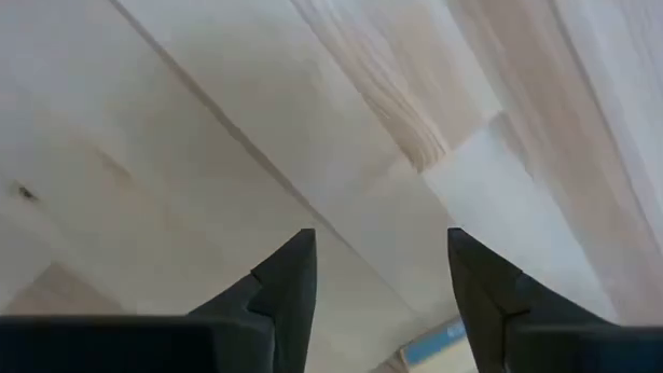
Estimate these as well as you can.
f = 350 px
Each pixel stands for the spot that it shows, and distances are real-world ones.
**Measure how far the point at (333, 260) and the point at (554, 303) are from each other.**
4.1 in

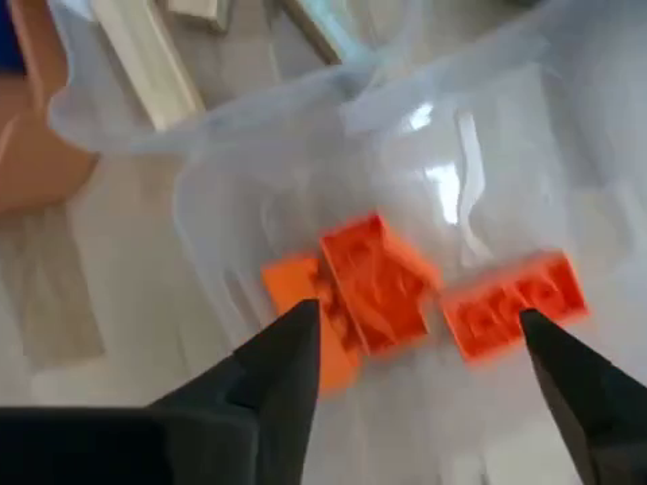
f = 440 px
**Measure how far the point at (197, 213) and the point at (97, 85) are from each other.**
3.3 in

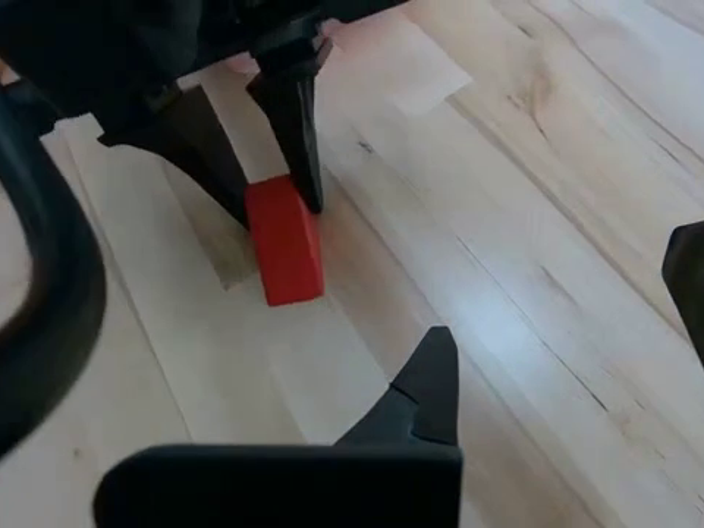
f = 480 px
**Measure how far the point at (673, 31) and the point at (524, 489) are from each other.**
9.9 in

